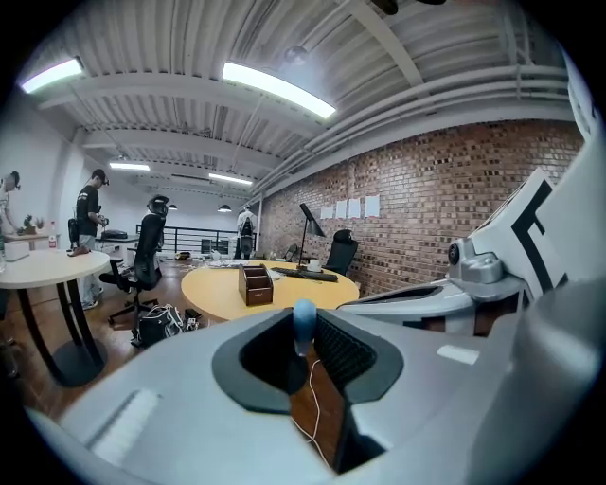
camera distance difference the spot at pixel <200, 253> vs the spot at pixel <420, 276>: 274 cm
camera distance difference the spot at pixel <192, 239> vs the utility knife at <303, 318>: 385 cm
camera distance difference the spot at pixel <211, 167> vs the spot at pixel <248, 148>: 85 cm
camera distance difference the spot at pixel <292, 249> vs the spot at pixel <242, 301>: 275 cm
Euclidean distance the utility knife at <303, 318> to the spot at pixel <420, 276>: 182 cm
